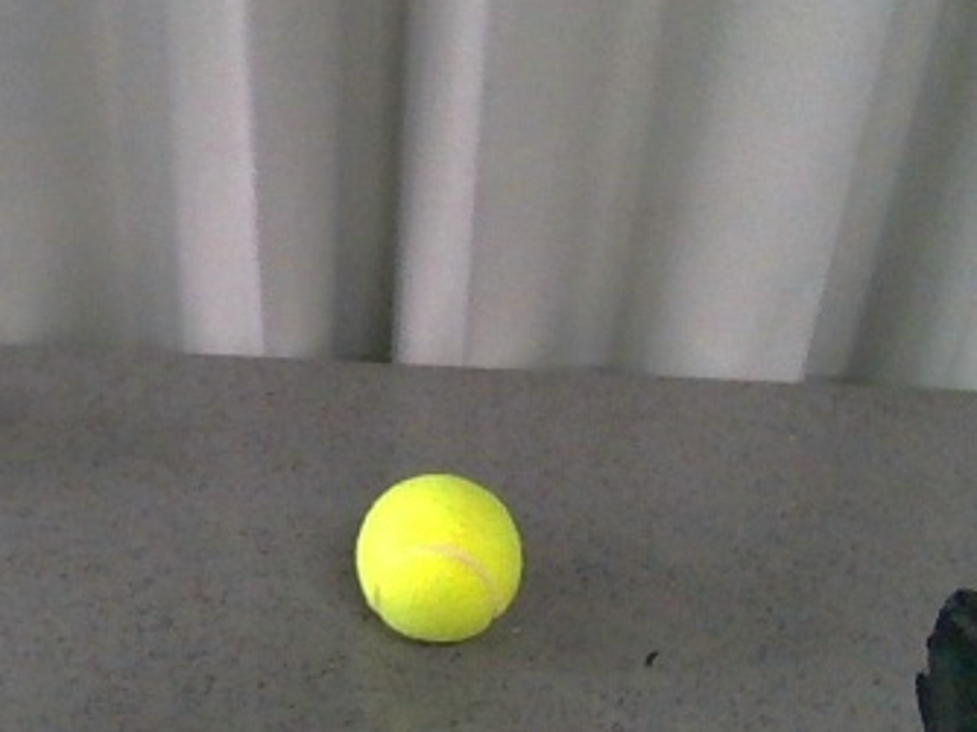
The estimated width of the plain ball @ (x=440, y=554) is 67 mm.
The plain ball @ (x=440, y=554) lies at roughly 454 mm from the camera.
